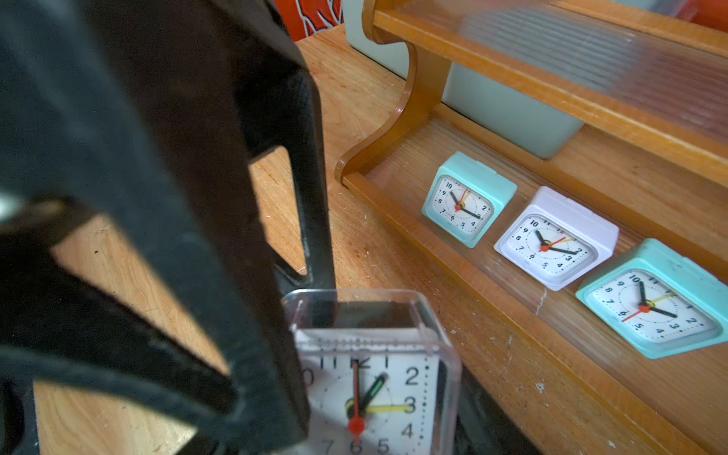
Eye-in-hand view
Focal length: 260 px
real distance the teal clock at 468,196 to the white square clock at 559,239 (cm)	7.3
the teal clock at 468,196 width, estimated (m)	0.059
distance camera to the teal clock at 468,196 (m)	0.216
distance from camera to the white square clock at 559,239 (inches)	7.8
